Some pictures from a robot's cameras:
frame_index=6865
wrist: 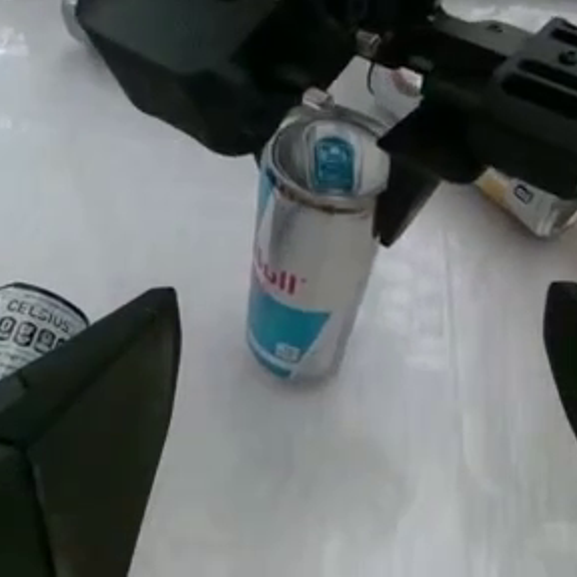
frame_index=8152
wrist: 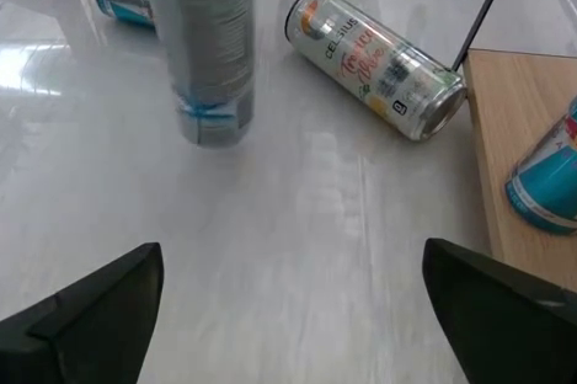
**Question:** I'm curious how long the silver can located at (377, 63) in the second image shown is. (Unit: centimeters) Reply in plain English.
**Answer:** Physically, the silver can located at (377, 63) in the second image shown is about 16.2 centimetres in length.

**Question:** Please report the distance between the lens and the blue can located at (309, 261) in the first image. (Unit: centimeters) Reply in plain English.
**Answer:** Along the camera's viewing axis, the blue can located at (309, 261) in the first image is 25.0 centimetres out.

